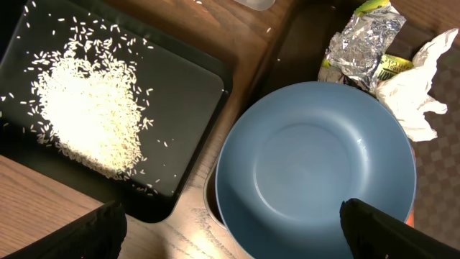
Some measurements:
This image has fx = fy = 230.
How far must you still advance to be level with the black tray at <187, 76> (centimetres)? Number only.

20.0

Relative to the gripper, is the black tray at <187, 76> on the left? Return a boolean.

True

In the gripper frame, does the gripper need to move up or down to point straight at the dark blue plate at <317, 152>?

down

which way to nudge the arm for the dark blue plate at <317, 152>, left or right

right

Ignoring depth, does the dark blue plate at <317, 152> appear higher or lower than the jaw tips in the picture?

Higher

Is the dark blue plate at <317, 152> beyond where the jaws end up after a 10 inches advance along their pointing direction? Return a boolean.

False

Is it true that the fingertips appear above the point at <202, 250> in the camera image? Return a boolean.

True

